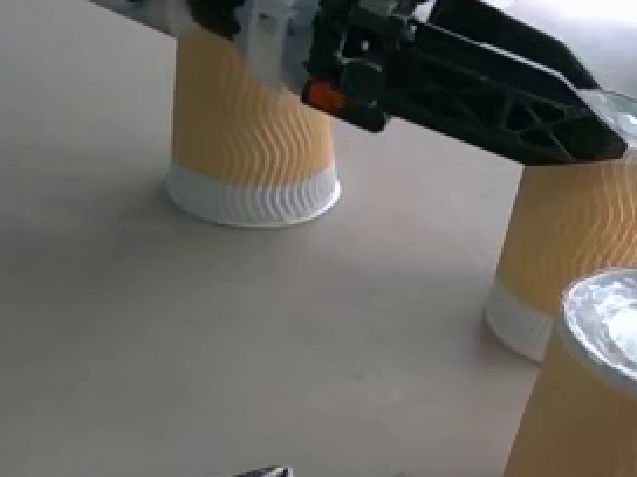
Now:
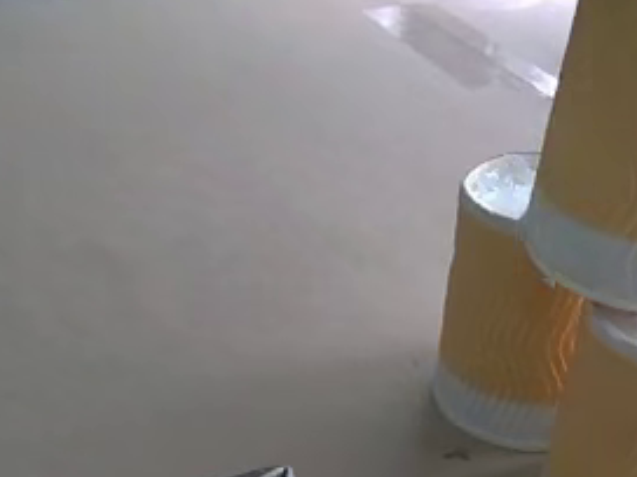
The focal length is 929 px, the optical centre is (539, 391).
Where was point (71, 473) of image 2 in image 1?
out of view
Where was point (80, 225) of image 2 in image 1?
out of view
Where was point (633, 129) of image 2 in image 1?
moved
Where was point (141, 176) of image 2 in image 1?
[70, 147]
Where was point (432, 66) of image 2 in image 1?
hidden
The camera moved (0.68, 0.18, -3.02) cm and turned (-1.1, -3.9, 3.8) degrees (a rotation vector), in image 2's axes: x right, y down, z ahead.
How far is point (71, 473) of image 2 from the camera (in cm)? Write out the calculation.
Match in image 1: out of view, so can't triangulate
Depth by eye ≈ 30.5 cm
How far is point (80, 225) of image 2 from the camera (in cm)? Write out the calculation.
Match in image 1: out of view, so can't triangulate
Depth by eye ≈ 42.4 cm
